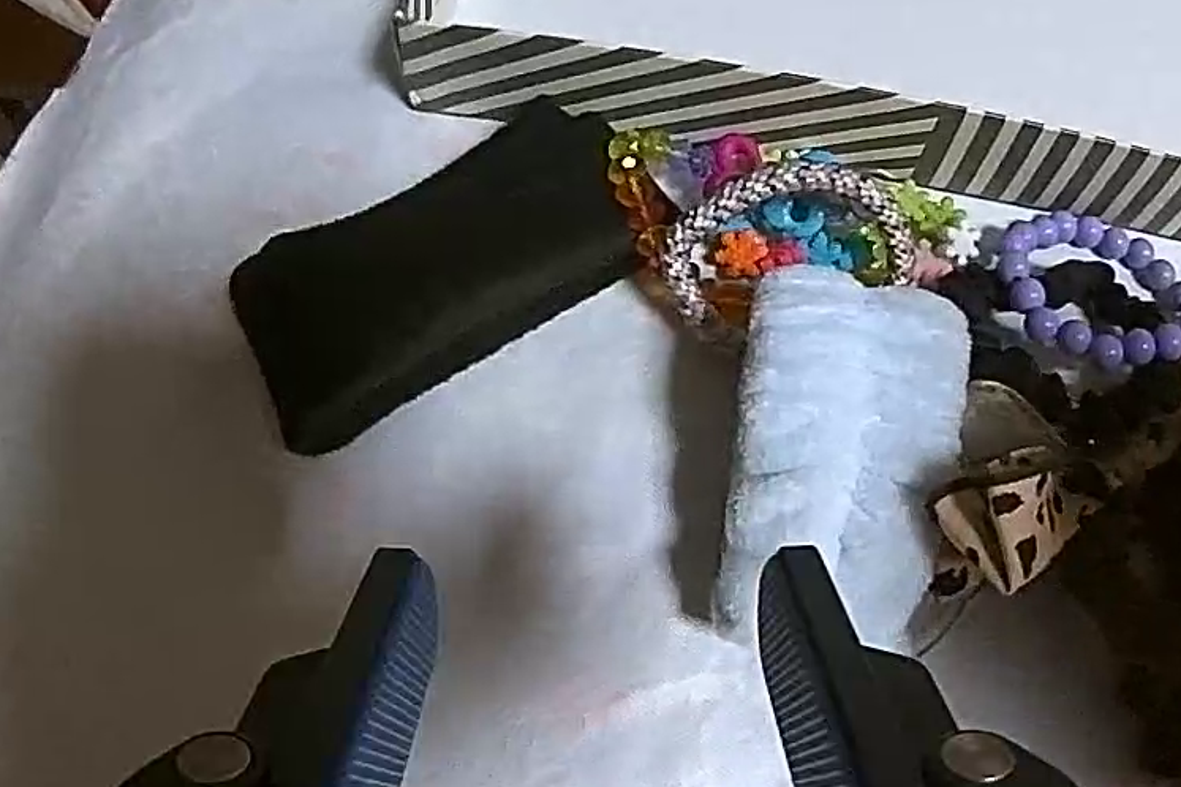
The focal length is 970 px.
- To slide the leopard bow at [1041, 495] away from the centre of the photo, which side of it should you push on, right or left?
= left
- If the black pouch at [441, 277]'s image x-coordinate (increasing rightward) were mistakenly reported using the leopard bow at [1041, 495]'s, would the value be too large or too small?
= too large
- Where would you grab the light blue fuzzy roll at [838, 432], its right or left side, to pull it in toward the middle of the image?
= left
